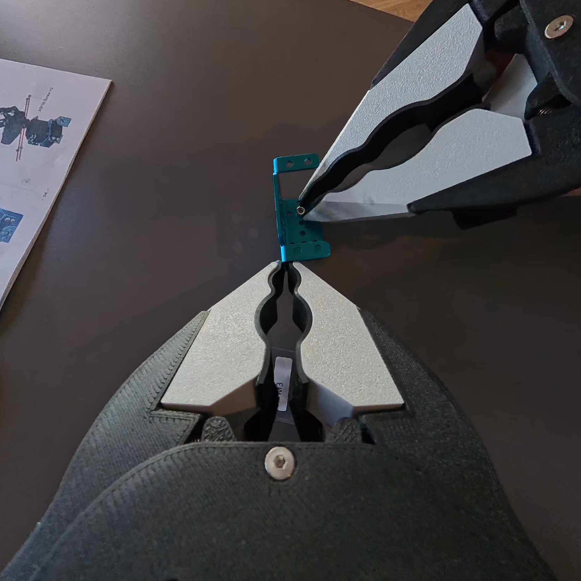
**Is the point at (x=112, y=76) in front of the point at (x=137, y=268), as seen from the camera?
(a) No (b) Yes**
(a) No

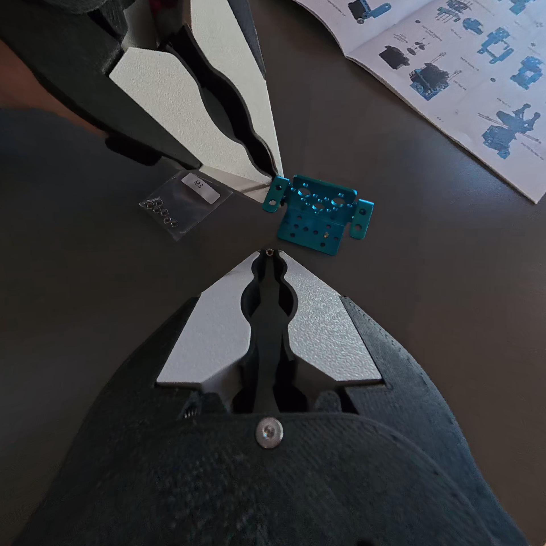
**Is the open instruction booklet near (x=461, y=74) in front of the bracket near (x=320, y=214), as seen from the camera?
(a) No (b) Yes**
(a) No

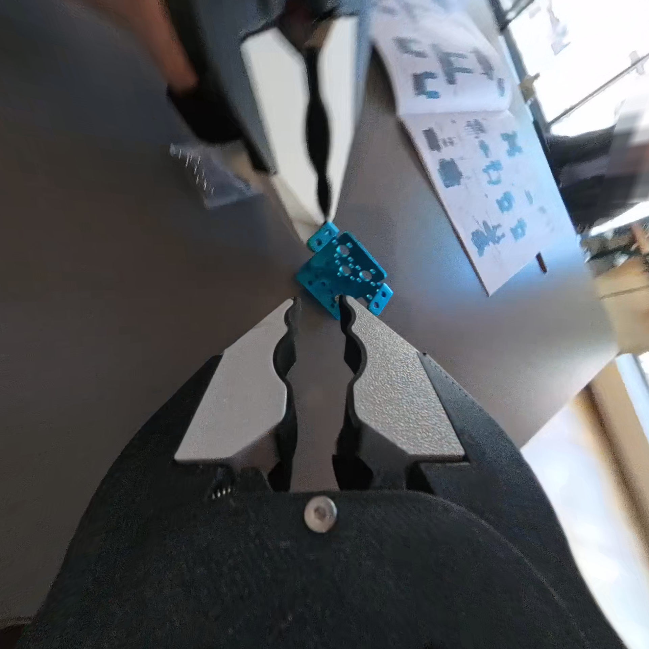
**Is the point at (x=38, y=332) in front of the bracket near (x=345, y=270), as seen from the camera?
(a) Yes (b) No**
(a) Yes

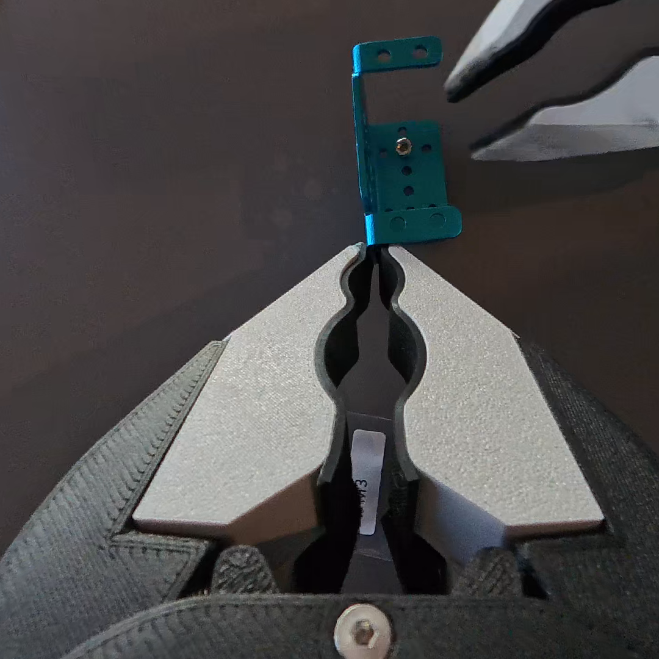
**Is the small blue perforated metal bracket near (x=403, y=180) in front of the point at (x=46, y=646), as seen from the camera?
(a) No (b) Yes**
(a) No

